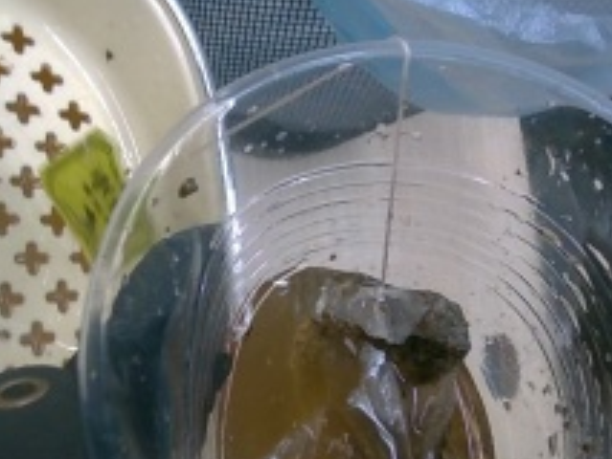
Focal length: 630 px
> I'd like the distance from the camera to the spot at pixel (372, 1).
In camera coordinates, the spot at pixel (372, 1) has a depth of 19.3 centimeters.
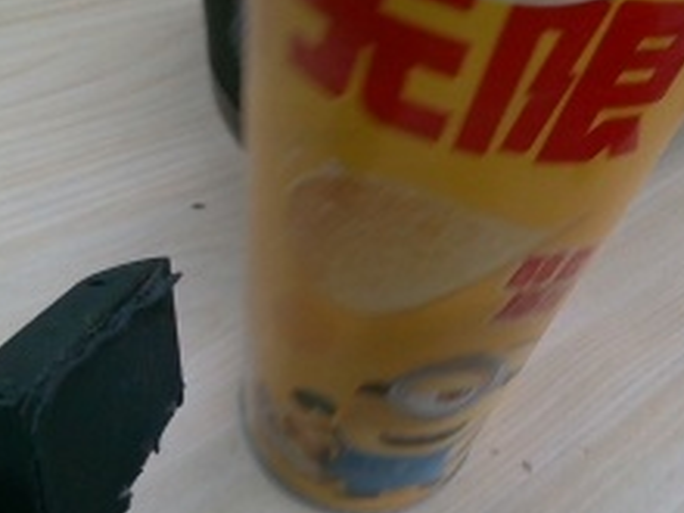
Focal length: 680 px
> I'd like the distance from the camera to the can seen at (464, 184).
In camera coordinates, the can seen at (464, 184) has a depth of 8.8 centimeters.
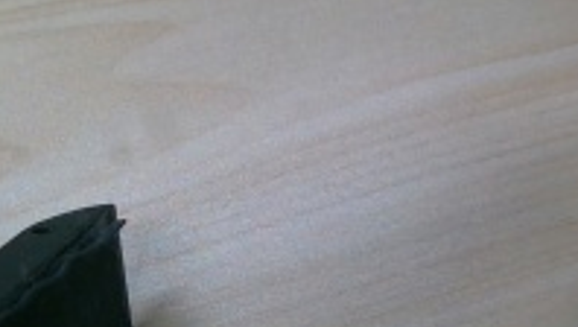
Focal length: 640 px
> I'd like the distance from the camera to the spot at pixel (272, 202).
In camera coordinates, the spot at pixel (272, 202) has a depth of 11.2 centimeters.
